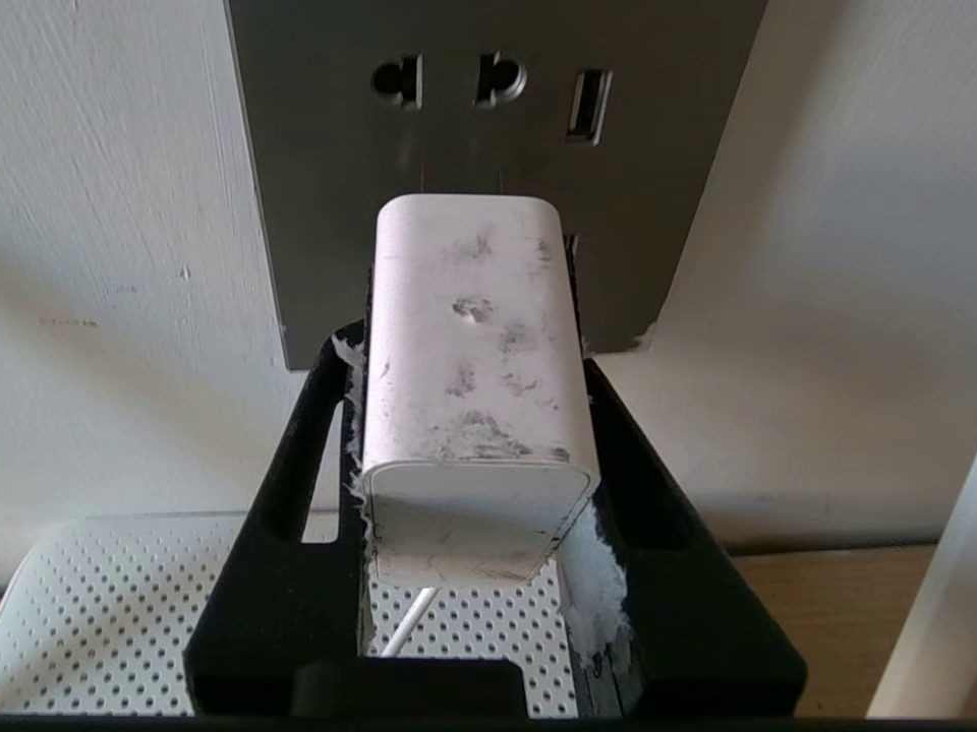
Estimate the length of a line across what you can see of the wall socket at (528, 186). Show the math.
True size ≈ 8.5 cm
Edge pixels: (255, 186), (704, 186)
Size in the image = 704 − 255 = 449 px
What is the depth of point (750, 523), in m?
0.222
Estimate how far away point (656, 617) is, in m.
0.074
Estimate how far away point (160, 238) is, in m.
0.140
